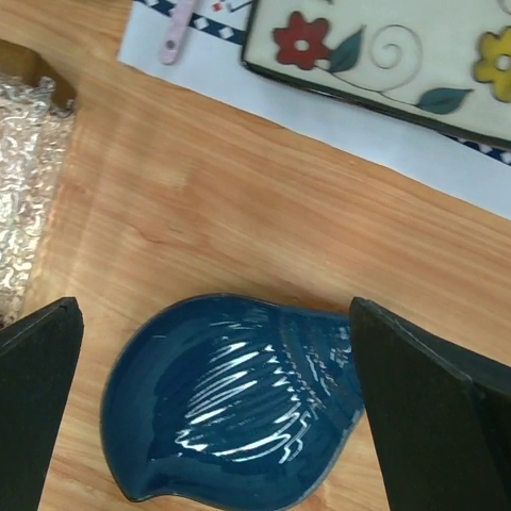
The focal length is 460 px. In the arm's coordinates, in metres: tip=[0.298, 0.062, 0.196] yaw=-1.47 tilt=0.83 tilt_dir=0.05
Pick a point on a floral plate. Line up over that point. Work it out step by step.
Floral plate: pixel (454, 64)
Where the gripper would land: (197, 265)
Offset right in the picture: about 0.174 m
Offset up in the picture: about 0.137 m
Picture right, in the arm's axes = (cos(yaw), sin(yaw)) = (cos(-1.47), sin(-1.47)) = (0.101, -0.995)
Picture up, in the arm's axes = (-sin(yaw), cos(yaw)) = (0.995, 0.101)
Move = offset right * picture right + offset up * picture up = 0.174 * (0.101, -0.995) + 0.137 * (0.995, 0.101) = (0.154, -0.159) m
Goal = tip + move = (0.298, 0.062) + (0.154, -0.159) = (0.452, -0.097) m
Distance to move = sqrt(0.154^2 + (-0.159)^2) = 0.221 m
Lined up to begin with (within 0.02 m)? 0.221 >= 0.02, so no
